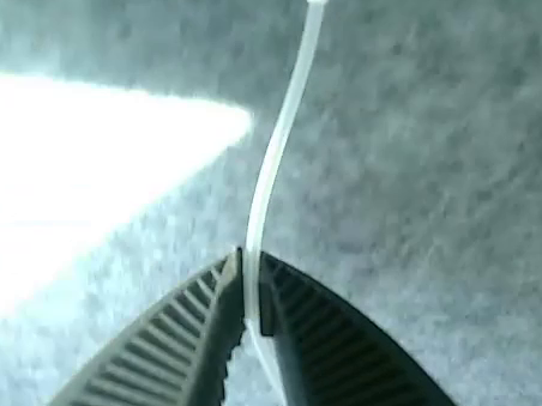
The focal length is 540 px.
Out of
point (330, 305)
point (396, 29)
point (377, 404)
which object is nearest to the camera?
point (377, 404)

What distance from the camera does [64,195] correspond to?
0.16 meters

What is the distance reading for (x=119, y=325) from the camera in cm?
18.2

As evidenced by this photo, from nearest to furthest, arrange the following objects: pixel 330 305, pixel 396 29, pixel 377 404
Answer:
pixel 377 404 < pixel 330 305 < pixel 396 29

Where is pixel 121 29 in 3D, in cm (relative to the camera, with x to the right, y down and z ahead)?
(-3.8, -4.5, 14.2)

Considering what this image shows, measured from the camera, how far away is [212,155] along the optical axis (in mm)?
159

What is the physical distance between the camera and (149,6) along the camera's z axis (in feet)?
0.46

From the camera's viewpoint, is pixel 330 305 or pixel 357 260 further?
pixel 357 260

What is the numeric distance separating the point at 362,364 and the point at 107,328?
113mm

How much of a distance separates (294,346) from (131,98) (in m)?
0.09

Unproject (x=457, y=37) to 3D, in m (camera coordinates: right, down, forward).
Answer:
(0.053, -0.047, 0.152)

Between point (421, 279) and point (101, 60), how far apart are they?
0.390ft

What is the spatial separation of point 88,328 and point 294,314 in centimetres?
9.8

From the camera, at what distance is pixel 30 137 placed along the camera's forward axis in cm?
15.1

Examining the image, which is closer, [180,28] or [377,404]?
[377,404]

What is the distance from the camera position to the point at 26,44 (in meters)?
0.14

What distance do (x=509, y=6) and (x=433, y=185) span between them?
0.06m

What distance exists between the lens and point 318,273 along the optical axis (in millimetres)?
182

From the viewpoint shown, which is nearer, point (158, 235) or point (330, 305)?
point (330, 305)

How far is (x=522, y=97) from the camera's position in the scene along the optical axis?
0.517 ft

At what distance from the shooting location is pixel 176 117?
0.503ft

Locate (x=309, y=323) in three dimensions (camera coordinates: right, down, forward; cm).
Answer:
(0.8, 2.4, 10.6)
